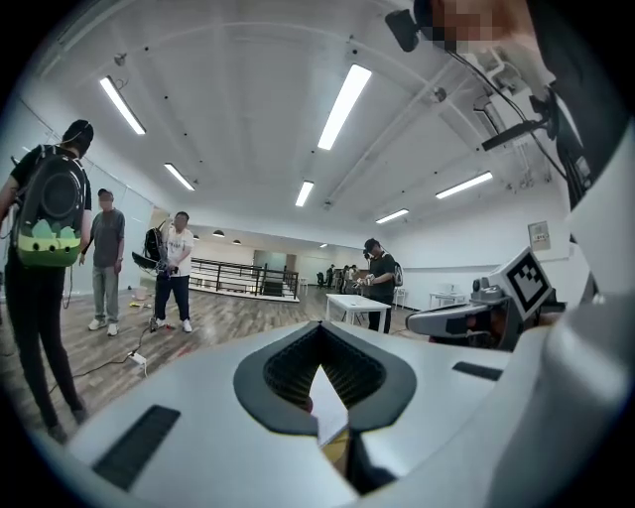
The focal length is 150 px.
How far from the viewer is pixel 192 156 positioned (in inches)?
115.50

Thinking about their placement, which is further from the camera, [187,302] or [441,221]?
[441,221]

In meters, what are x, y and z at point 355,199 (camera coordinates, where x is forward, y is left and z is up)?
(4.550, -1.142, 1.612)

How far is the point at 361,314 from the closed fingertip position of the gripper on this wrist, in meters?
4.18

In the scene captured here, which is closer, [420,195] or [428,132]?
[428,132]

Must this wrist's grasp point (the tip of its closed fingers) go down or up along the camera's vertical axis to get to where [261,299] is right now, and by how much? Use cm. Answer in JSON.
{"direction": "down", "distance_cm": 149.3}

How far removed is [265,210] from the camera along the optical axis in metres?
4.92

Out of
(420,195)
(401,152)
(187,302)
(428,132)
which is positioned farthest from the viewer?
(420,195)

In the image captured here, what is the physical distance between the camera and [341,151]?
9.381 feet

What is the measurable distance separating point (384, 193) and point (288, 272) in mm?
4011

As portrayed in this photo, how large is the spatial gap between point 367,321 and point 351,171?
3.58 meters

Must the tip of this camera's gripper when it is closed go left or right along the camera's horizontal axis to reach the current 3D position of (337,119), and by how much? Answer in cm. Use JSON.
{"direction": "right", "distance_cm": 20.5}

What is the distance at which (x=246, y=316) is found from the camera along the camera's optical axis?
2.84 meters

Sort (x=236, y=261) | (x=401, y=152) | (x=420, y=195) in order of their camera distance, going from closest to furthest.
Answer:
(x=401, y=152) → (x=420, y=195) → (x=236, y=261)

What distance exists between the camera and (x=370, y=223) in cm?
595.2

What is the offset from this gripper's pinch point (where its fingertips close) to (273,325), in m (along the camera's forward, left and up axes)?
(2.485, 0.880, -1.370)

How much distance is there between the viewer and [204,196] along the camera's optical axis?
4313mm

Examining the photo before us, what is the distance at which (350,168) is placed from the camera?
331.1 cm

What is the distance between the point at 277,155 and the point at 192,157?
2.46 metres

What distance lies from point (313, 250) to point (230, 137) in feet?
16.07

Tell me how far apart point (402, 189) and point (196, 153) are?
557.4cm

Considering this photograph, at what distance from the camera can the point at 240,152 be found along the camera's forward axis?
118.72 inches

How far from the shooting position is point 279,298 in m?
4.86

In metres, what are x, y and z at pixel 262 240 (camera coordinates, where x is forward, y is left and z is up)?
(6.071, 2.401, 0.426)

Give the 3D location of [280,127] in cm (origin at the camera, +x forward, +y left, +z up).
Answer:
(239.7, 76.6, 240.9)

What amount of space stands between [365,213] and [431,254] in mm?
2667

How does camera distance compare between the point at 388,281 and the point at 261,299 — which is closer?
the point at 388,281
